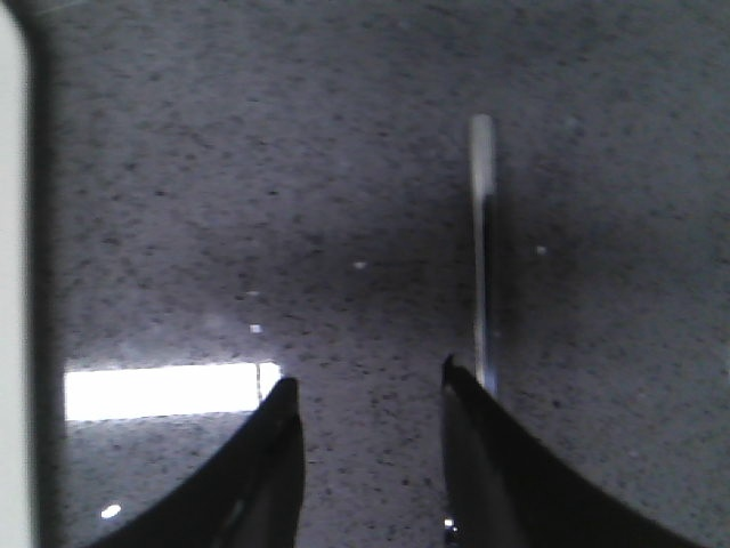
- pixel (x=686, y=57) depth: 22.3 cm
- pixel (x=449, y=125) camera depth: 21.6 cm
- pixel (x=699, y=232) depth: 22.7 cm
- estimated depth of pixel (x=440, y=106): 21.6 cm
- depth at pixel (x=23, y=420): 19.4 cm
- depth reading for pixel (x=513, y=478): 7.4 cm
